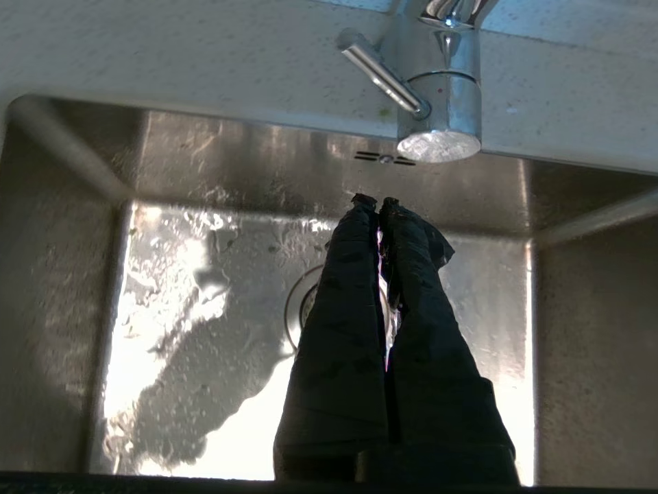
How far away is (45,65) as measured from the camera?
0.275 meters

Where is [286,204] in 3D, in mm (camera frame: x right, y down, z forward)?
(-42, -42, 443)

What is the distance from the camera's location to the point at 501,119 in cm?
31.7

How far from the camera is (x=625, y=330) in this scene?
38.7cm

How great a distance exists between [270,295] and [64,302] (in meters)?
0.186

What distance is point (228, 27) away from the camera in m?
0.294

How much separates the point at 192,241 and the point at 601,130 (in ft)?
1.235

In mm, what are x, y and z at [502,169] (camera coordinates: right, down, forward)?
(131, -59, 337)

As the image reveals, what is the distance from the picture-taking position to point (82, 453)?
1.358 ft

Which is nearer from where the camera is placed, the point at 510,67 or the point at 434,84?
the point at 434,84

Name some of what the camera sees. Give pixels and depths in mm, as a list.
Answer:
- steel sink (63, 274): 367 mm

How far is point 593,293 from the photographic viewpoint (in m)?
0.423

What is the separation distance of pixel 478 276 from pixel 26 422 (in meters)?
0.437

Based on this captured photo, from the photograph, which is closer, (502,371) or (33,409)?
(33,409)

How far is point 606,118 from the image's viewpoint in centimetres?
32.7

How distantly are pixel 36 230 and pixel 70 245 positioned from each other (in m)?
0.055

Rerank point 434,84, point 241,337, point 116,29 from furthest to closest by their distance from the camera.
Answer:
1. point 241,337
2. point 116,29
3. point 434,84

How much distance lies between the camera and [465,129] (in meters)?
0.225
